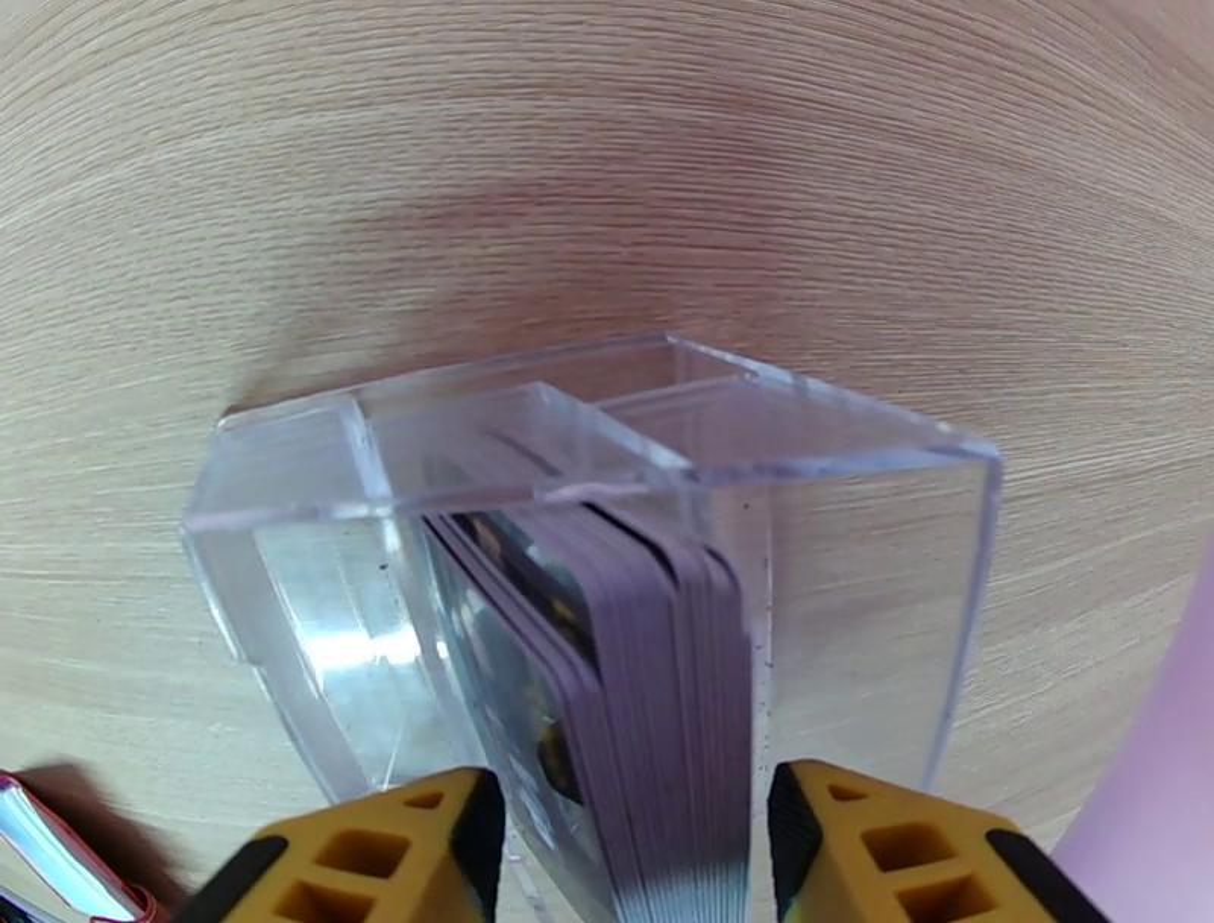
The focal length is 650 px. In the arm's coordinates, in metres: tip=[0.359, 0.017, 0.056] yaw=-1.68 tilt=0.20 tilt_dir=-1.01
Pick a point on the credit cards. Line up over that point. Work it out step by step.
Credit cards: at (653, 653)
Going straight down, the gripper lands at: (647, 794)
Gap right in the image ~ -0.001 m
Gap up in the image ~ 0.038 m
Image right, in the arm's axes = (cos(yaw), sin(yaw)) = (cos(-1.68), sin(-1.68)) = (-0.109, -0.994)
Image up, in the arm's axes = (-sin(yaw), cos(yaw)) = (0.994, -0.109)
Move = gap right * image right + gap up * image up = -0.001 * (-0.109, -0.994) + 0.038 * (0.994, -0.109) = (0.038, -0.003) m
Goal = tip + move = (0.359, 0.017) + (0.038, -0.003) = (0.397, 0.014) m
Distance to move = sqrt(0.038**2 + (-0.003)**2) = 0.038 m
Lined up before the move (within 0.02 m)? 0.038 >= 0.02, so no
